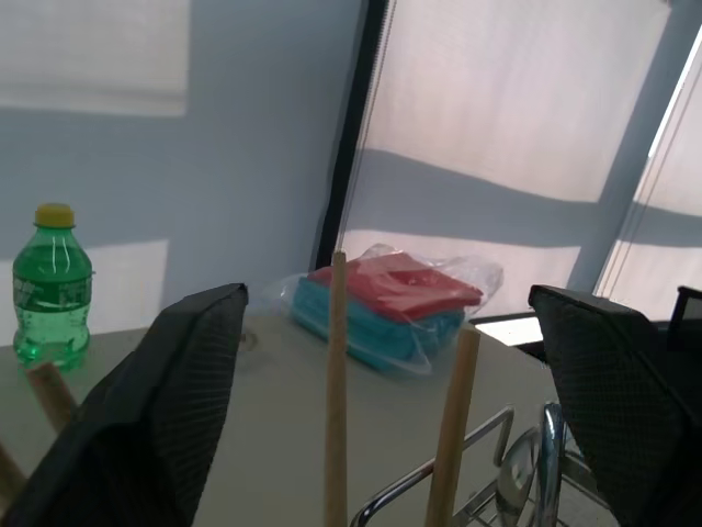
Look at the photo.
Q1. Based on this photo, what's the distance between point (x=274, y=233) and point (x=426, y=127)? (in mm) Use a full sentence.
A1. The actual distance between point (x=274, y=233) and point (x=426, y=127) is close to 429 mm.

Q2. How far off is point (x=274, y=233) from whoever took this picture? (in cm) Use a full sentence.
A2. From where the picture was taken, point (x=274, y=233) is about 88.1 cm away.

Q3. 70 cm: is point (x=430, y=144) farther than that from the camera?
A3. Yes.

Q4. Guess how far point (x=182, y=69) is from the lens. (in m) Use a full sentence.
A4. The range from the camera to point (x=182, y=69) is 0.651 m.

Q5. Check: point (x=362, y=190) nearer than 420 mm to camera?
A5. No.

